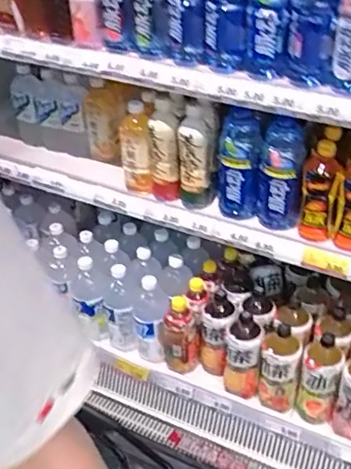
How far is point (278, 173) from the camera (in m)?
0.925
